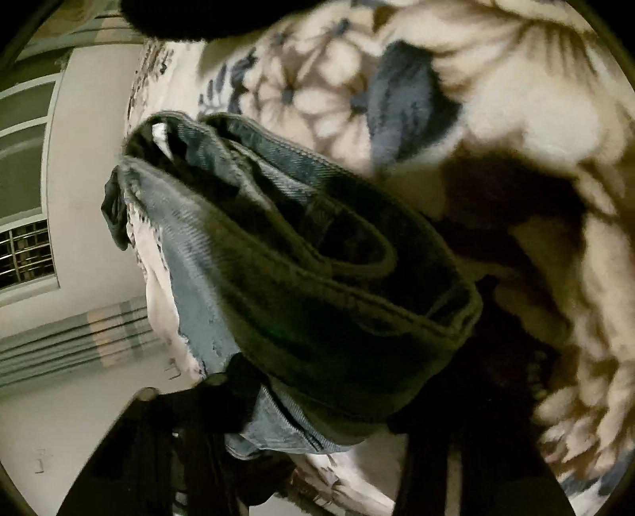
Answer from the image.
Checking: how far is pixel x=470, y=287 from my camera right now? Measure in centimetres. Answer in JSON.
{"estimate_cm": 5.9}
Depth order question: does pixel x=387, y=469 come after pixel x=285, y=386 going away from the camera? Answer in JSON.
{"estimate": true}
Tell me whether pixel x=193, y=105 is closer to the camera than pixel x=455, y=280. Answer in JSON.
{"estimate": false}
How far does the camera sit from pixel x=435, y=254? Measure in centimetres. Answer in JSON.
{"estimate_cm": 6.7}
